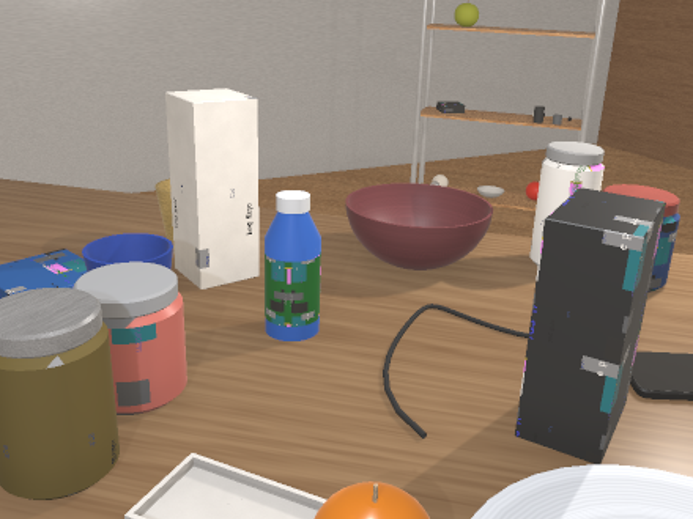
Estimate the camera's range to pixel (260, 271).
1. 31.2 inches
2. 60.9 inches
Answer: 1. 31.2 inches
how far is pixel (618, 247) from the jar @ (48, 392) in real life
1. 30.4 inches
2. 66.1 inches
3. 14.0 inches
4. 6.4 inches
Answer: 3. 14.0 inches
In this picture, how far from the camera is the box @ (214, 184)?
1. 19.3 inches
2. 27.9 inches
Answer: 2. 27.9 inches
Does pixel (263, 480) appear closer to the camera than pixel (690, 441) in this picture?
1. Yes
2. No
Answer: 1. Yes
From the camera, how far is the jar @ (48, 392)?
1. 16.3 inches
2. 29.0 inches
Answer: 1. 16.3 inches
